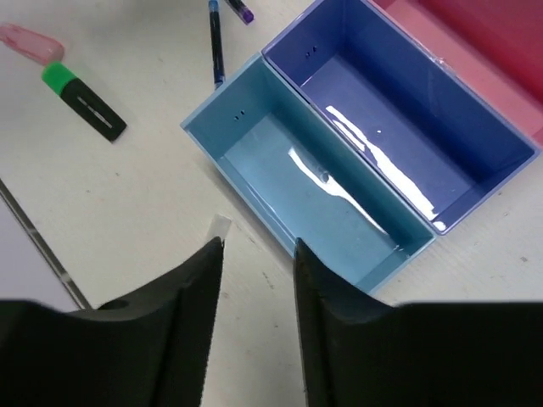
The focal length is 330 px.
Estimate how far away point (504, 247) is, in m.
0.249
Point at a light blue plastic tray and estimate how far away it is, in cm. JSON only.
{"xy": [294, 171], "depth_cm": 28.4}
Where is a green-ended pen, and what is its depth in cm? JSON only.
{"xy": [59, 78], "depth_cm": 32.7}
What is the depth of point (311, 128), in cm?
25.0
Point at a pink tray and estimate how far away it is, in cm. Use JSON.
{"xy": [493, 51], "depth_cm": 25.5}
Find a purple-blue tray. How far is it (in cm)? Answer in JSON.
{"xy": [436, 142], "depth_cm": 26.1}
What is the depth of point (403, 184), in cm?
26.4
